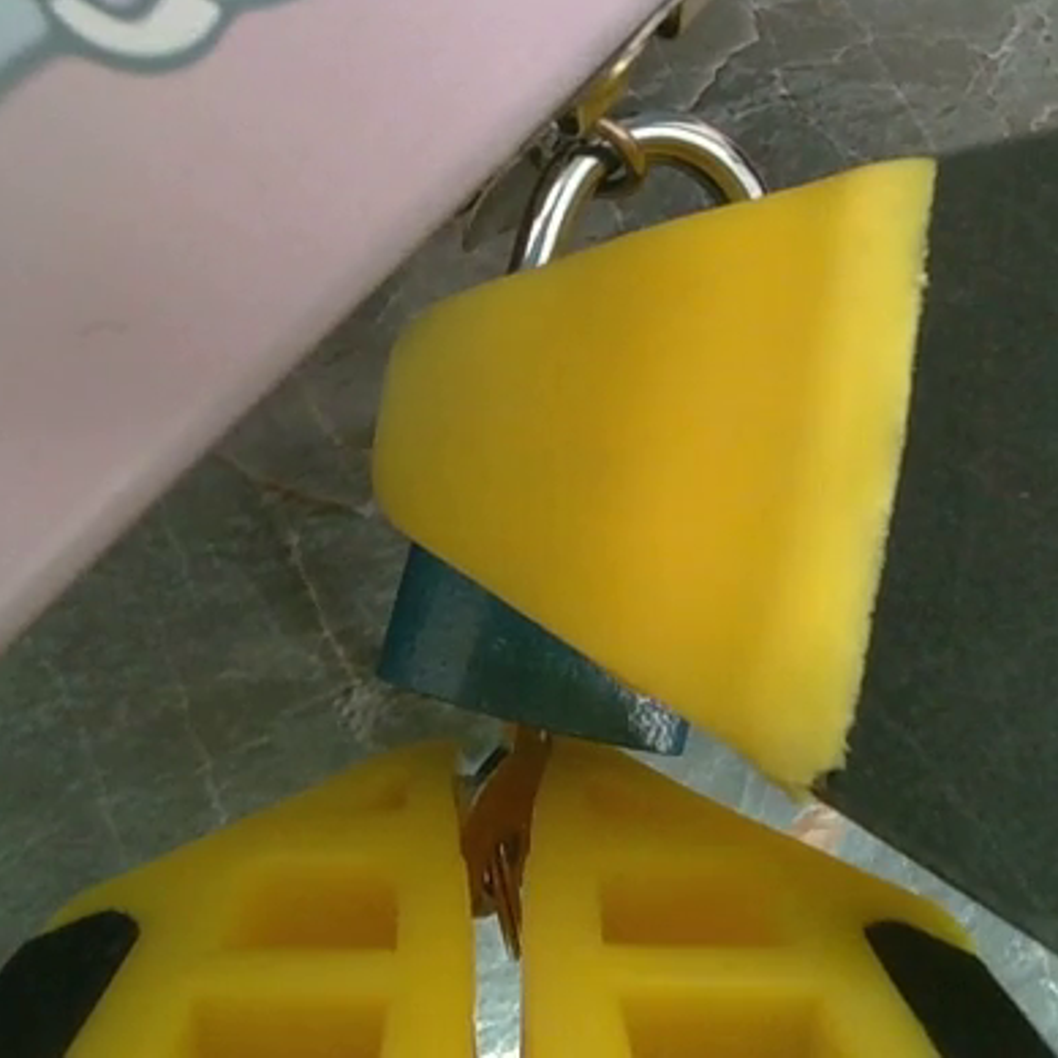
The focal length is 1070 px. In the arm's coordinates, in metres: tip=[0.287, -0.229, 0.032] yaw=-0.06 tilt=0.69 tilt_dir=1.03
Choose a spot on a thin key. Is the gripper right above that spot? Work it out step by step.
Thin key: at (493, 849)
Where the gripper would land: (427, 763)
Error right in the image ≈ -0.004 m
Error up in the image ≈ 0.000 m
Image right, in the arm's axes = (cos(yaw), sin(yaw)) = (cos(-0.06), sin(-0.06)) = (0.998, -0.060)
Image up, in the arm's axes = (-sin(yaw), cos(yaw)) = (0.060, 0.998)
Move = error right × image right + error up × image up = -0.004 × (0.998, -0.060) + 0.000 × (0.060, 0.998) = (-0.004, 0.000) m
Goal = tip + move = (0.287, -0.229) + (-0.004, 0.000) = (0.283, -0.229) m
Length of the move = √((-0.004)² + 0.000²) = 0.004 m
Lined up (within 0.02 m)? 0.004 < 0.02, so yes
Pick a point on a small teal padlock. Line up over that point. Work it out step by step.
Small teal padlock: at (504, 675)
Where the gripper would land: (427, 763)
Error right in the image ≈ -0.005 m (as if seen from straight overhead; perspective puts the point's pixel right of the landing spot)
Error up in the image ≈ 0.013 m
Image right, in the arm's axes = (cos(yaw), sin(yaw)) = (cos(-0.06), sin(-0.06)) = (0.998, -0.060)
Image up, in the arm's axes = (-sin(yaw), cos(yaw)) = (0.060, 0.998)
Move = error right × image right + error up × image up = -0.005 × (0.998, -0.060) + 0.013 × (0.060, 0.998) = (-0.004, 0.013) m
Goal = tip + move = (0.287, -0.229) + (-0.004, 0.013) = (0.283, -0.216) m
Length of the move = √((-0.004)² + 0.013²) = 0.014 m
Already lined up (within 0.02 m)? 0.014 < 0.02, so yes
